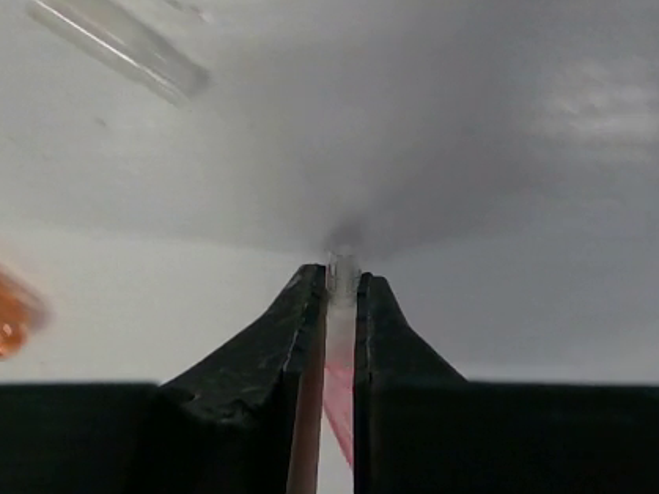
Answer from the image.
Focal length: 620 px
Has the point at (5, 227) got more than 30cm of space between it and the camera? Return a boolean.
False
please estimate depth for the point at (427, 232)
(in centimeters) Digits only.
15.4
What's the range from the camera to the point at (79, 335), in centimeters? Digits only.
18.4
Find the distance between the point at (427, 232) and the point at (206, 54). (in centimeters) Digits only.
6.7
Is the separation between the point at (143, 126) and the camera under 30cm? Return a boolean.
True
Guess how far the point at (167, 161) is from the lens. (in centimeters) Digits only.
14.7
